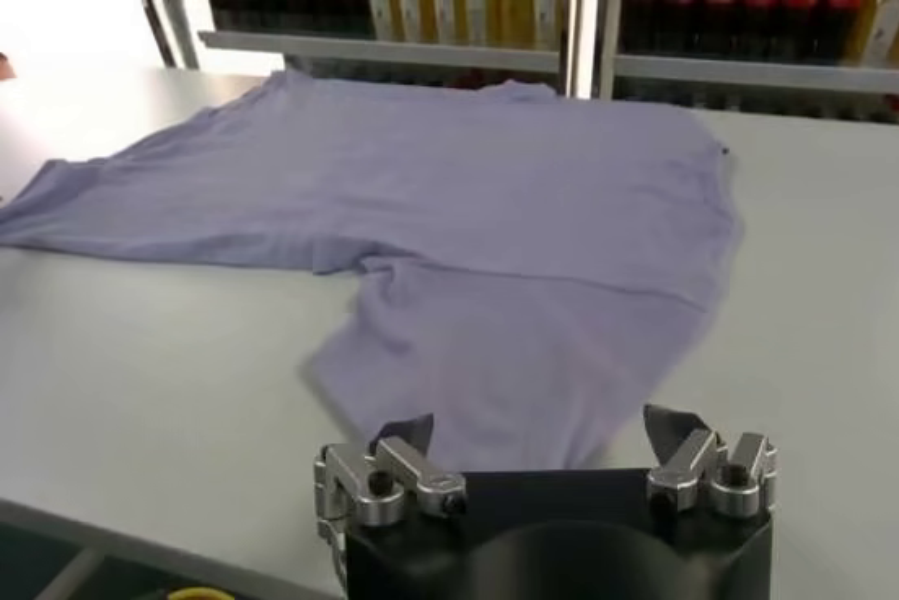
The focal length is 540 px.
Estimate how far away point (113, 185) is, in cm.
47.6
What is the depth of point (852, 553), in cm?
22.0
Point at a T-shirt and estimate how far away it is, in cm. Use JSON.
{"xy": [474, 180], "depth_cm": 48.3}
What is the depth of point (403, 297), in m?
0.352
